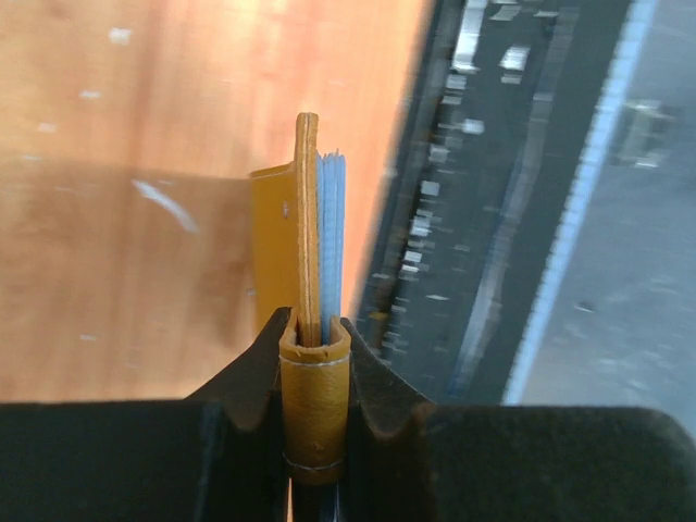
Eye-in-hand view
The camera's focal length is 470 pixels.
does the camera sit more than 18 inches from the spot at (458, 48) No
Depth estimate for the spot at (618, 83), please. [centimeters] 31.2 centimeters
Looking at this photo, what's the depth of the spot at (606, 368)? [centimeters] 41.3 centimeters
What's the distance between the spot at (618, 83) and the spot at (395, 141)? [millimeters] 168 millimeters
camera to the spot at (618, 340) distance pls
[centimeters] 40.7 centimeters
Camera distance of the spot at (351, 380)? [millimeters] 92 millimeters
